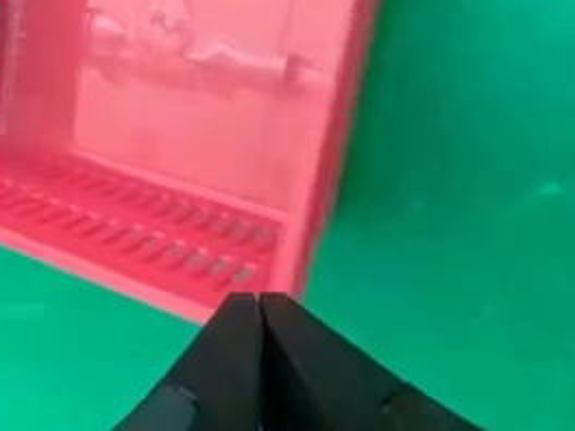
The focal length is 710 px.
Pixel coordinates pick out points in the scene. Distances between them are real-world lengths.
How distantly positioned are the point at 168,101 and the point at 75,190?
1.59 inches

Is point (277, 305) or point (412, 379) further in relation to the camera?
point (412, 379)

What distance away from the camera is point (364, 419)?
69mm

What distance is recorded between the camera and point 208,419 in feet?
0.216

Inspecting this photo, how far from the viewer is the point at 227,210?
0.208m

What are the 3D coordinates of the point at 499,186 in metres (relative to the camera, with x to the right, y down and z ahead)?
(0.055, -0.008, 0.194)

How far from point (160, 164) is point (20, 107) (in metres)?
0.058

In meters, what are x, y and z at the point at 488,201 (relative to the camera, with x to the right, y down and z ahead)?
(0.052, -0.004, 0.196)

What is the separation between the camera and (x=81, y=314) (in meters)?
0.255

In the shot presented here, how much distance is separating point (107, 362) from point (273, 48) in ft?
0.424

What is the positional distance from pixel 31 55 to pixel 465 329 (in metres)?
0.163

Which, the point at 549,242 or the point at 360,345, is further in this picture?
the point at 360,345

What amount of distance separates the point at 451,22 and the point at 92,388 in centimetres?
17.6

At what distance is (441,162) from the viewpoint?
0.199 meters

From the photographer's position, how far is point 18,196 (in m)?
0.197

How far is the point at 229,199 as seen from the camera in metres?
0.212

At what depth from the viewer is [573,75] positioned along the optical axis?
18.4 cm

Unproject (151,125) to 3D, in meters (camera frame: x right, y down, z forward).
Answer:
(-0.043, -0.029, 0.221)

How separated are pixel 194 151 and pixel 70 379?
109 millimetres

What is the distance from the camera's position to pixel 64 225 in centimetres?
18.4

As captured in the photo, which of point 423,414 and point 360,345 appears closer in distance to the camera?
point 423,414

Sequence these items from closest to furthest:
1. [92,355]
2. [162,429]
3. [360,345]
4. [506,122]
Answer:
[162,429] < [506,122] < [360,345] < [92,355]

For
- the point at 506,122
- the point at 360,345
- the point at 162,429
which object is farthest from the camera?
the point at 360,345
